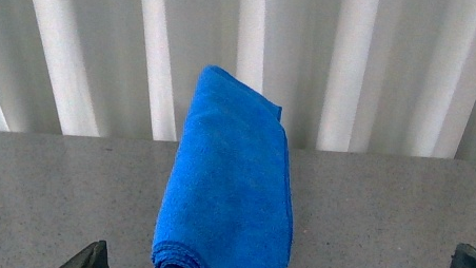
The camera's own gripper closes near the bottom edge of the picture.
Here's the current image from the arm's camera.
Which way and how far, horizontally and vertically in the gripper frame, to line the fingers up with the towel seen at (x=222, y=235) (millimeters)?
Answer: left 20, down 131
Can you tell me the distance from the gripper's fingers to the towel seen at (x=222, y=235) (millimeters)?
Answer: 217
